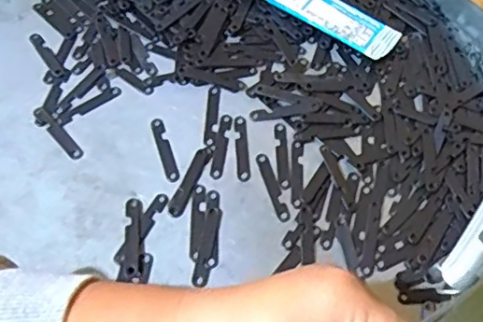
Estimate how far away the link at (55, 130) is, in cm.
41.1
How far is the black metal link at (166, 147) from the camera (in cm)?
40.6
